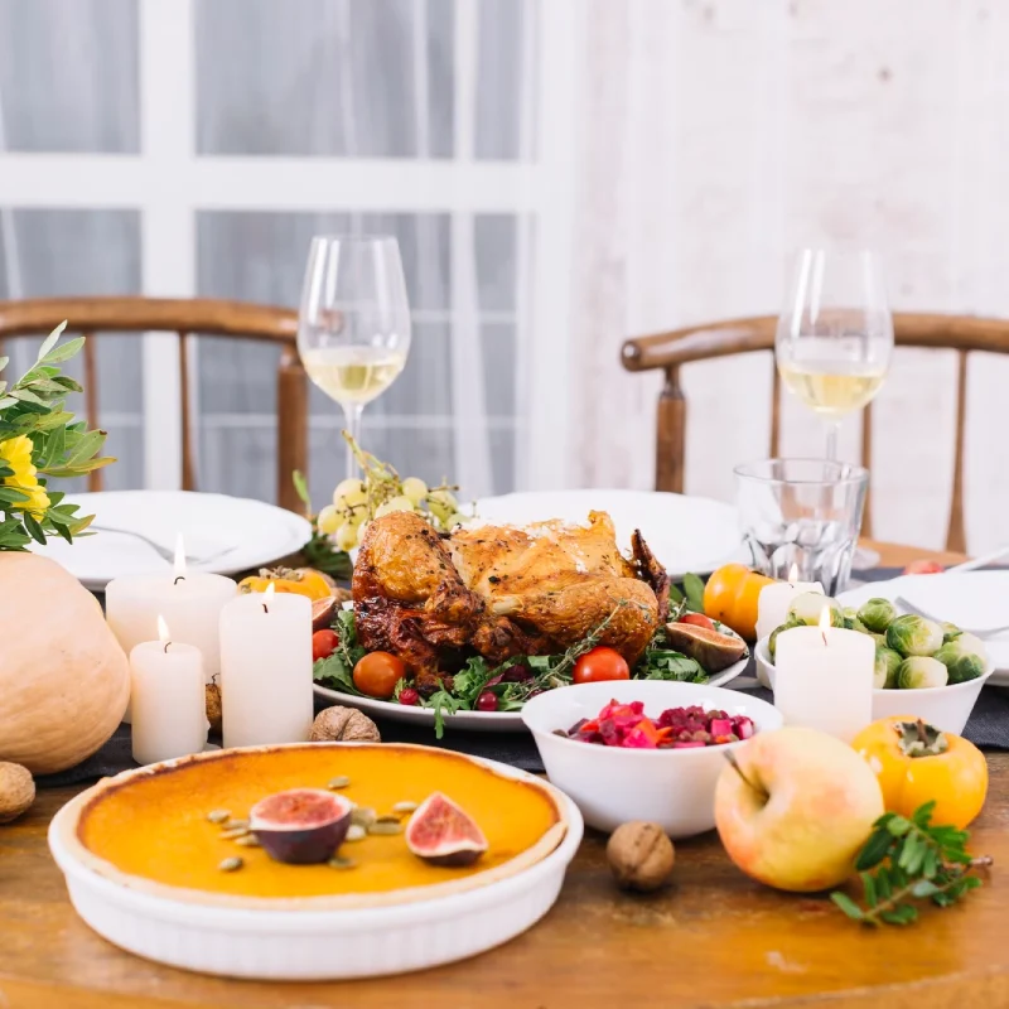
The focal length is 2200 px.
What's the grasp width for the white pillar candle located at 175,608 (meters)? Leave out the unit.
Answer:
0.07
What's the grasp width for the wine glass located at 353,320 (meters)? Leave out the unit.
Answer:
0.09
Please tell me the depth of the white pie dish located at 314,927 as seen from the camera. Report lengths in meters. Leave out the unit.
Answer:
1.08
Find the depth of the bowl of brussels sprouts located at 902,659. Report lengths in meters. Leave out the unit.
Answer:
1.38
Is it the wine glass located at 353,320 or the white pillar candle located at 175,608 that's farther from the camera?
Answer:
wine glass
